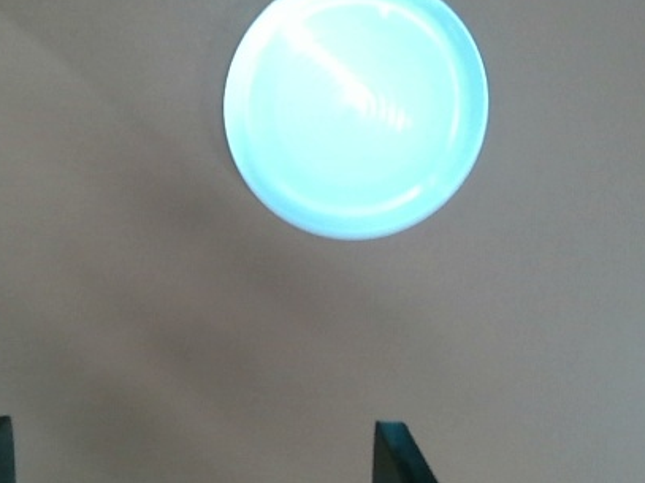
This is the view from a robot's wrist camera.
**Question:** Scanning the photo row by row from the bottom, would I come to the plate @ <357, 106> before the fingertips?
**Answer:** no

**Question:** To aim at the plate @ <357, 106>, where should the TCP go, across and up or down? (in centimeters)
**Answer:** right: 10.0cm / up: 10.4cm

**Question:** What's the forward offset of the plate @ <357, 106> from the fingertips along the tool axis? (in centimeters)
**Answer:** 30.1cm

